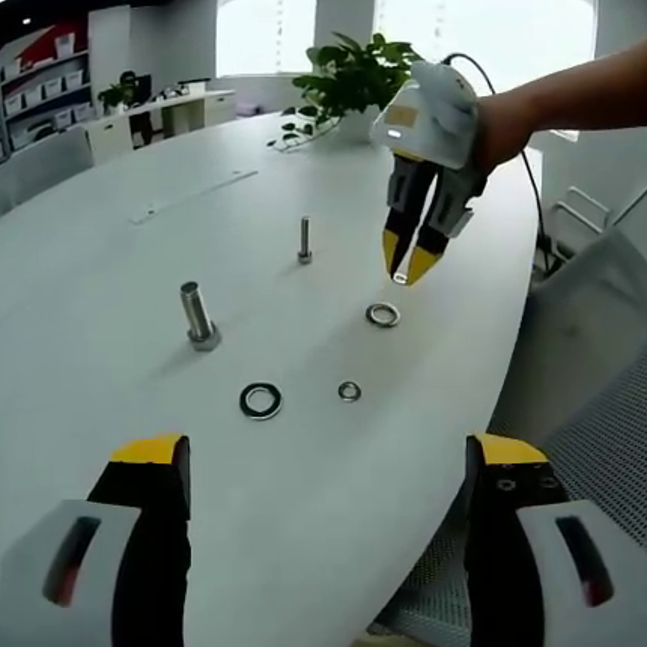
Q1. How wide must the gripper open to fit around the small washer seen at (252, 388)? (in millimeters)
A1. 35 mm

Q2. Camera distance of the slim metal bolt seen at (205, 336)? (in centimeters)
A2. 27.8 cm

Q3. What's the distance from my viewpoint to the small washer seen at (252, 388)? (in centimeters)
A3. 25.5 cm

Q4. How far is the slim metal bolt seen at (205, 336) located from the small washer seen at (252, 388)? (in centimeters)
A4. 6.7 cm

